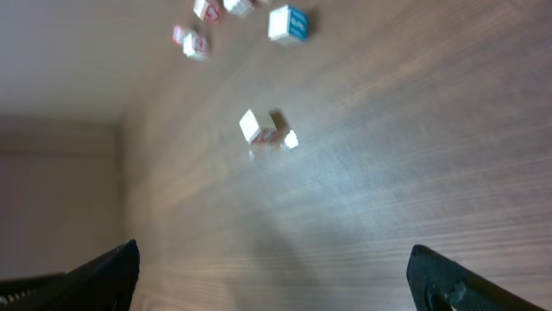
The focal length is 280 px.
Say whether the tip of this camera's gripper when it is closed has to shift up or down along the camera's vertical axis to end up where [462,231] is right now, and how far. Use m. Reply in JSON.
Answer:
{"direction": "down", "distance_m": 0.020}

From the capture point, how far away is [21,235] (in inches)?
30.62

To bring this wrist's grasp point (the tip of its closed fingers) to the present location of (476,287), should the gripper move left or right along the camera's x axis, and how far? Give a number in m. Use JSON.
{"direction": "right", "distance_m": 0.048}

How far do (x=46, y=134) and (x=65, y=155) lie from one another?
0.09 meters

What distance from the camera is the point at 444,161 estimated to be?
0.21 m

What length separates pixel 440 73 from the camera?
0.21 m

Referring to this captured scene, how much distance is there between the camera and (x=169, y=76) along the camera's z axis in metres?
0.63

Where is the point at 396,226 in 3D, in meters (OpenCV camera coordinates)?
(0.104, 0.061, 0.236)

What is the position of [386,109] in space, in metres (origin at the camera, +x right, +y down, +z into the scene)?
(0.099, -0.040, 0.245)

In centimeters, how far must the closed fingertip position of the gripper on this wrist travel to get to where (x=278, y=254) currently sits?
26.6

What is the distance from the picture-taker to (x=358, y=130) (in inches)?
10.46

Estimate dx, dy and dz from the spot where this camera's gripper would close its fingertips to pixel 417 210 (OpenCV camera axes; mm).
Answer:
(116, 10, 129)

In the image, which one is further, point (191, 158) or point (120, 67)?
point (120, 67)

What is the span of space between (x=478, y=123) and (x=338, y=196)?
13.2cm

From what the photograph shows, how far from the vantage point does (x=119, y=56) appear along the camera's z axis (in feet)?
2.24

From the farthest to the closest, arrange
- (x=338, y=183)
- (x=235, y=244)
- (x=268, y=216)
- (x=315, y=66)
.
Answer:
1. (x=235, y=244)
2. (x=268, y=216)
3. (x=315, y=66)
4. (x=338, y=183)

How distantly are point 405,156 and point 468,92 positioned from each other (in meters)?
0.06

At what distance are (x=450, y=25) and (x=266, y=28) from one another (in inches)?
8.94

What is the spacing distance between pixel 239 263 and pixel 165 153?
1.117 ft

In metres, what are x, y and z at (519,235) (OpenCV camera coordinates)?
(0.157, 0.052, 0.177)

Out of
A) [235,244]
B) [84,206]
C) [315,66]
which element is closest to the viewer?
[315,66]

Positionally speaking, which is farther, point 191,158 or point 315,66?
point 191,158

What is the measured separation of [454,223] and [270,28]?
0.874 feet

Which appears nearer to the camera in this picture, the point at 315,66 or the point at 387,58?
the point at 387,58

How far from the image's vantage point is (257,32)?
38.6 cm

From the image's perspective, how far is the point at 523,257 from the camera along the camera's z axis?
6.92 inches

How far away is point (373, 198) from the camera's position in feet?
0.83
